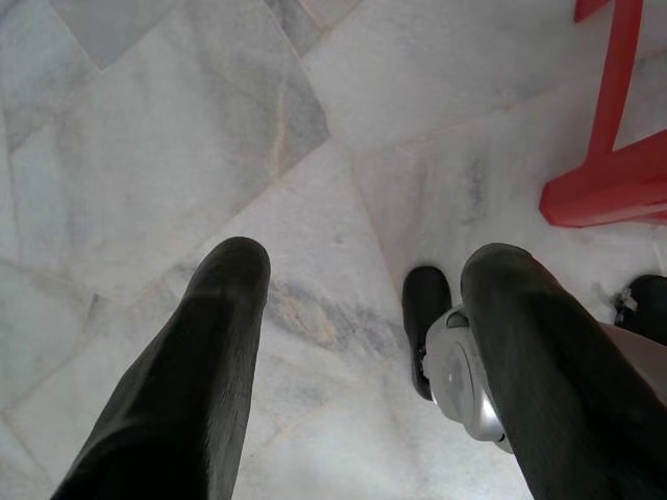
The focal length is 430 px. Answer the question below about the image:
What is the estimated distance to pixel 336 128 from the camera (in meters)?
0.646

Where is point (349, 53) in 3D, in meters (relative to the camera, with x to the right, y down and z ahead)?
(0.020, -0.298, 0.640)

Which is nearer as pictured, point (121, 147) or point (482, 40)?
point (482, 40)

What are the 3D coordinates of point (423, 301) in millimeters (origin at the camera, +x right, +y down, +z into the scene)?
(126, 74, 612)

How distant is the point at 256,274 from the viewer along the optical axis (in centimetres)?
9.3

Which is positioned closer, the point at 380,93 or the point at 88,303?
the point at 380,93

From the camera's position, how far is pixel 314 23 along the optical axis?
64.6 centimetres

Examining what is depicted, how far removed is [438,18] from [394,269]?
377mm

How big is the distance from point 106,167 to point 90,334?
283 millimetres

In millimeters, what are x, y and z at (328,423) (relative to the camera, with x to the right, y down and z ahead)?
(-12, 271, 661)

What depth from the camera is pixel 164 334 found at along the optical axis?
6.7 cm

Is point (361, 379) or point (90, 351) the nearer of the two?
point (361, 379)

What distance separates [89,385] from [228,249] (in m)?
0.769

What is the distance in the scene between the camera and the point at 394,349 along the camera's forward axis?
64.5 cm

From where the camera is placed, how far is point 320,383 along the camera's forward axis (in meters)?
0.661

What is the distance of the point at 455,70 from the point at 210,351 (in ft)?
2.144

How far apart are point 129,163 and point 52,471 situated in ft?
1.803

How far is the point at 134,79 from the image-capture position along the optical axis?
68.8 cm

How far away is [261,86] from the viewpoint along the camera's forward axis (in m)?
0.659

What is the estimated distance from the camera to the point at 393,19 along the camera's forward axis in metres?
0.631

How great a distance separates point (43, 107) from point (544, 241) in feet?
2.740
